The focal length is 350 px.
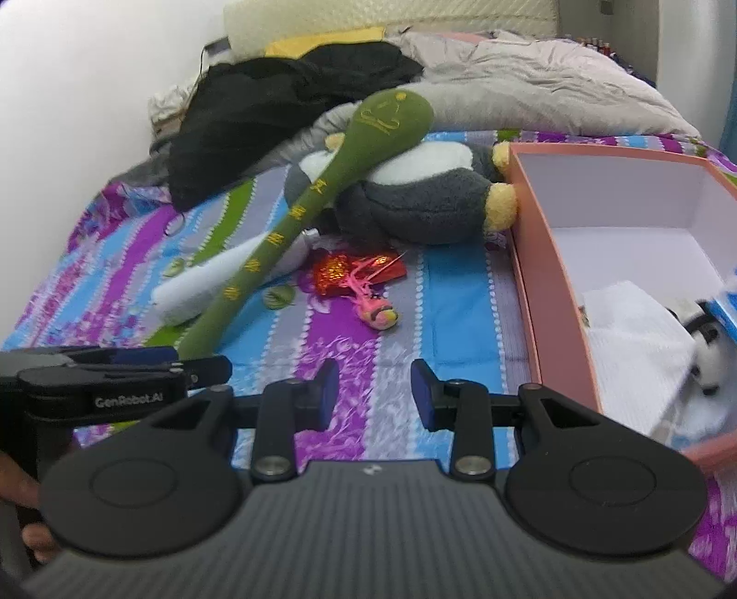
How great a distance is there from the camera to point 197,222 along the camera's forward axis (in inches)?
21.76

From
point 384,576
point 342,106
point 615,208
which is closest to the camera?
point 384,576

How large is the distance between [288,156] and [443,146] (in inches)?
13.29

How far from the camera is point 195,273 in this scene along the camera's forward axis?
384mm

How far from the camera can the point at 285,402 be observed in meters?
0.090

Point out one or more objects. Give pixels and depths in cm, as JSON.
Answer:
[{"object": "white cloth", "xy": [635, 322], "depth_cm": 22.6}, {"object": "pink box", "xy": [547, 276], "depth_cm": 22.7}, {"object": "stick", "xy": [276, 240], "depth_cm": 35.2}, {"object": "penguin", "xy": [414, 197], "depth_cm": 33.6}, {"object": "pink toy", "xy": [379, 316], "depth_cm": 32.5}]

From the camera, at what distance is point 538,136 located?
0.538 m

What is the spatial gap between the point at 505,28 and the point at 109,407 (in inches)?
80.10

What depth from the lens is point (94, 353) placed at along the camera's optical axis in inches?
6.89

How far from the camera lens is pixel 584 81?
0.639 m

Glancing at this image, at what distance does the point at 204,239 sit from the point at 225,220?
0.053m

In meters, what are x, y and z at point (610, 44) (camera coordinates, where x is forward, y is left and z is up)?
(1.221, -1.370, 1.401)

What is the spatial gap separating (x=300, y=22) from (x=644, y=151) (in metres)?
1.814

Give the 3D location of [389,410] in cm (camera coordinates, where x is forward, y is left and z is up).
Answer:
(27.4, -1.4, -10.4)

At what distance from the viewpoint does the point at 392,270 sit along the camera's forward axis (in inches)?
15.22

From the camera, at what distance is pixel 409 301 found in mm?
363

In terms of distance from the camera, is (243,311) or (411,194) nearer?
(411,194)

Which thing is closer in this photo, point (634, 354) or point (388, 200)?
point (634, 354)
